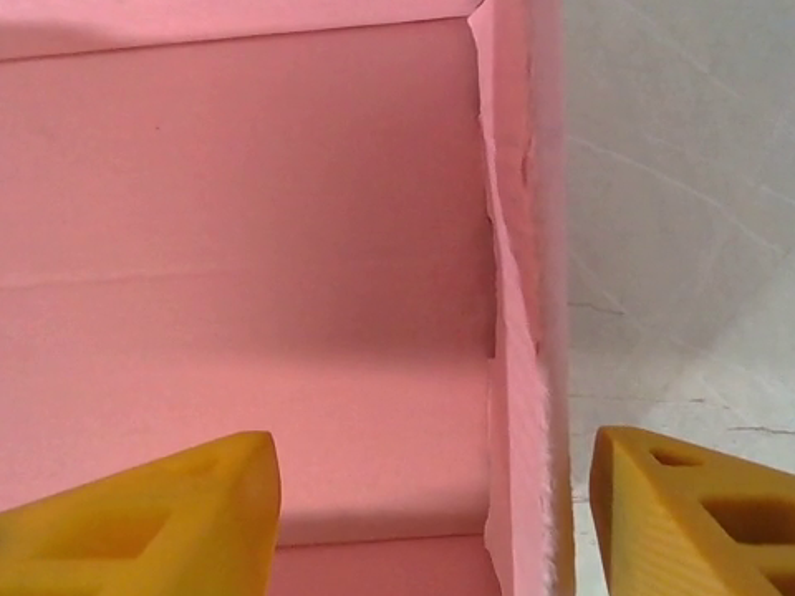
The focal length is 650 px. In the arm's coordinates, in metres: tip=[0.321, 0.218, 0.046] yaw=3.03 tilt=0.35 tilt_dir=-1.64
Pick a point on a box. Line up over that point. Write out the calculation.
Box: at (234, 120)
Where the gripper would land: (434, 384)
Offset right in the image ≈ -0.037 m
Offset up in the image ≈ 0.051 m
Image right, in the arm's axes = (cos(yaw), sin(yaw)) = (cos(3.03), sin(3.03)) = (-0.994, 0.111)
Image up, in the arm's axes = (-sin(yaw), cos(yaw)) = (-0.111, -0.994)
Move = offset right × image right + offset up × image up = -0.037 × (-0.994, 0.111) + 0.051 × (-0.111, -0.994) = (0.031, -0.055) m
New position = tip + move = (0.321, 0.218) + (0.031, -0.055) = (0.352, 0.163) m
Distance to move = √(0.031² + (-0.055)²) = 0.063 m
Lined up before moving (within 0.02 m)? 0.063 ≥ 0.02, so no
